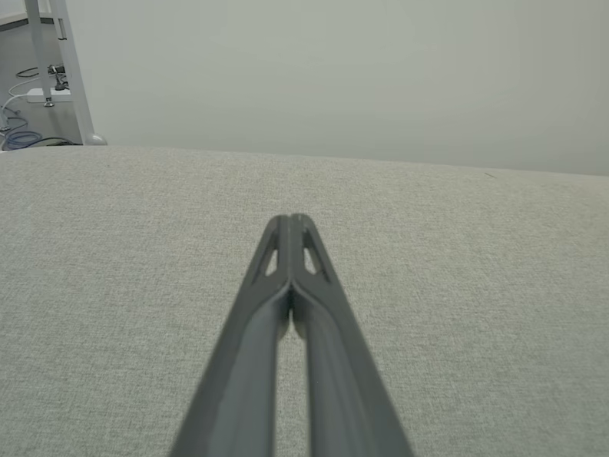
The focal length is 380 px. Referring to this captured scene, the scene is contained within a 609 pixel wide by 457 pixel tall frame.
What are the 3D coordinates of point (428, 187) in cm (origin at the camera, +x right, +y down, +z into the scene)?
(13.5, -4.6, 41.9)

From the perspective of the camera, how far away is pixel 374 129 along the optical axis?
0.68m

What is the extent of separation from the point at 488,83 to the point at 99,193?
0.61 meters

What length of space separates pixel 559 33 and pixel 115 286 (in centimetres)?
70.4

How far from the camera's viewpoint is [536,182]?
467mm

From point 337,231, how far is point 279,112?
1.325 feet

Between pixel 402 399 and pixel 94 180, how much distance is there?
34.0 centimetres

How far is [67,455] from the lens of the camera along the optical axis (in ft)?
0.58

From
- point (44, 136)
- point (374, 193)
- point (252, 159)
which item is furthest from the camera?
point (44, 136)

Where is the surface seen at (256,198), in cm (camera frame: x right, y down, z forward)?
(-4.7, -3.0, 36.1)

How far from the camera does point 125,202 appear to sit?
1.105 ft

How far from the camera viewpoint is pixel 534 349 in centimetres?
25.6

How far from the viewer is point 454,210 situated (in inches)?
14.88

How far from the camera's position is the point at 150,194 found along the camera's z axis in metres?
0.35

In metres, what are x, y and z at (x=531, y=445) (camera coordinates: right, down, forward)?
(0.120, 0.115, 0.211)

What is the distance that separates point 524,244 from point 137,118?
0.65 metres

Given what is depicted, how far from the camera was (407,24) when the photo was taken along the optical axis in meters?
0.57

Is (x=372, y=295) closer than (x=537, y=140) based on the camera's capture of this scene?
Yes

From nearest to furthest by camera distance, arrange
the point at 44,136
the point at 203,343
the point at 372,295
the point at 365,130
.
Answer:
the point at 203,343 → the point at 372,295 → the point at 365,130 → the point at 44,136

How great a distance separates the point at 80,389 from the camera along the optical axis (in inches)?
7.90

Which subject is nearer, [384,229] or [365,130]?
[384,229]

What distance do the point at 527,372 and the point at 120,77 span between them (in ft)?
2.30

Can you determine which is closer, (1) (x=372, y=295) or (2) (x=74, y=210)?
(1) (x=372, y=295)
